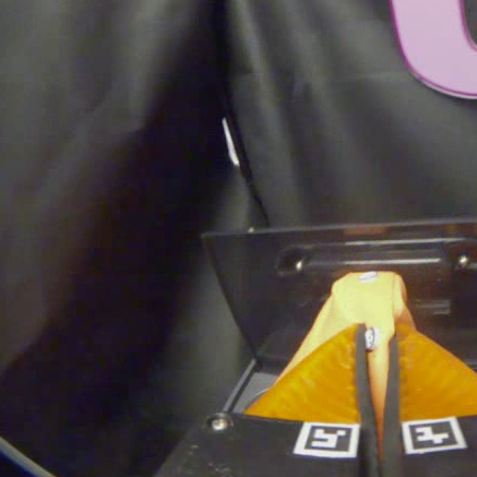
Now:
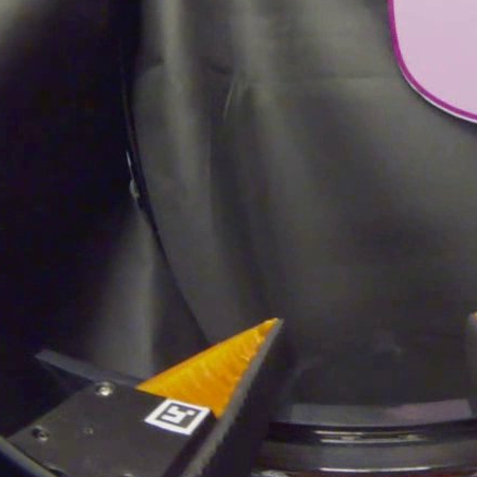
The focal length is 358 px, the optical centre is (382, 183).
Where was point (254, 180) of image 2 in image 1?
[318, 142]
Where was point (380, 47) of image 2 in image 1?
[391, 49]
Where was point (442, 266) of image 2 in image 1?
[447, 195]
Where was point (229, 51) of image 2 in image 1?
[293, 60]
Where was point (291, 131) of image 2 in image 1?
[340, 109]
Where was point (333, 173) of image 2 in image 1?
[369, 134]
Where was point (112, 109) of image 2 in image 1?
[216, 102]
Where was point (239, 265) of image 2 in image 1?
[309, 201]
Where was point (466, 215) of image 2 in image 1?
[459, 158]
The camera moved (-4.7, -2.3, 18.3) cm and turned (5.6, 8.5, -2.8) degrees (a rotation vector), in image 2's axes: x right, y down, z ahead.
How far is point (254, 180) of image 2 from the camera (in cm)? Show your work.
In image 1: (318, 142)
Lens distortion: too large to triangulate
Depth by eye ≈ 34.5 cm
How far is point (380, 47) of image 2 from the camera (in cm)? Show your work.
In image 1: (391, 49)
Lens distortion: too large to triangulate
Depth by eye ≈ 31.0 cm
